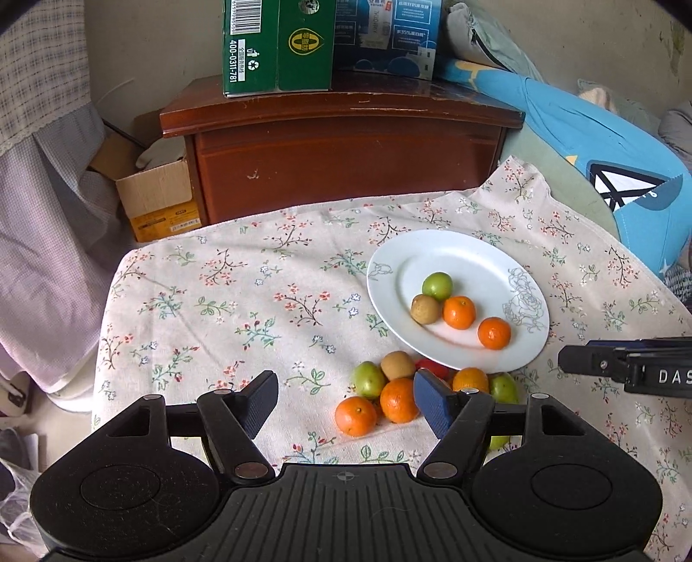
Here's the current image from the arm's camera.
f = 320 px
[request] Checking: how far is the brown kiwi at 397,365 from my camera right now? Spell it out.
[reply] ten inches
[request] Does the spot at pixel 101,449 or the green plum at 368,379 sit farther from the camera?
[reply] the green plum at 368,379
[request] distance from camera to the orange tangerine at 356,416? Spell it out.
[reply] eight inches
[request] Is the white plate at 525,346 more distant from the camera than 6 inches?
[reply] yes
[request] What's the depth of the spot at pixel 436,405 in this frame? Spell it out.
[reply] four inches
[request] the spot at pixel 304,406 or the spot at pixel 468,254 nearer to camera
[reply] the spot at pixel 304,406
